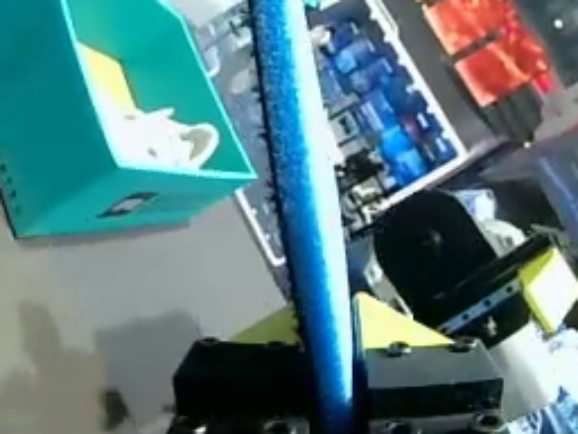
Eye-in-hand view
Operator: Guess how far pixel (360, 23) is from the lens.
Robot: 247.6 in.
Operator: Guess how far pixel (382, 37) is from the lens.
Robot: 247.0 in.
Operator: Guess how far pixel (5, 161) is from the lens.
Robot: 15.1 in.
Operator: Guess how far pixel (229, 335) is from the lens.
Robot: 26.4 in.
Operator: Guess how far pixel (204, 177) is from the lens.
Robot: 20.4 in.
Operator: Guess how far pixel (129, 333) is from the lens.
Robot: 18.9 in.
